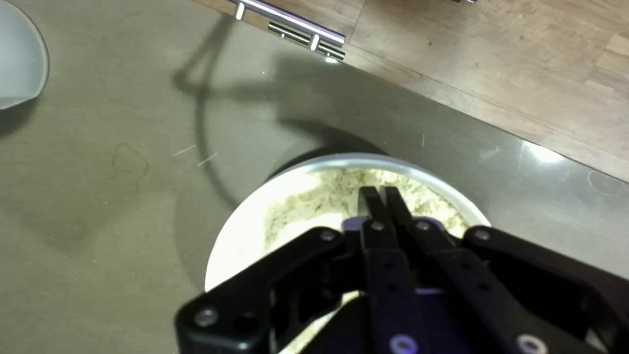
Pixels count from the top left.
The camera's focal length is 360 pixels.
What distance separates the spot at (527,37) from the spot at (114,247) in cm? -> Around 120.6cm, point to point.
What distance separates the spot at (342,166) from the spot at (373,314) in cm? -> Around 11.1cm, point to point.
What distance separates the spot at (478,229) from the spot at (215,274) in cm? -> Around 13.4cm, point to point.
Who is nearer to the camera, the spot at (14,263) or the spot at (373,314)? -> Closer: the spot at (373,314)
Report the depth value at the spot at (478,229). In cm, please. -> Looks like 12.4cm.
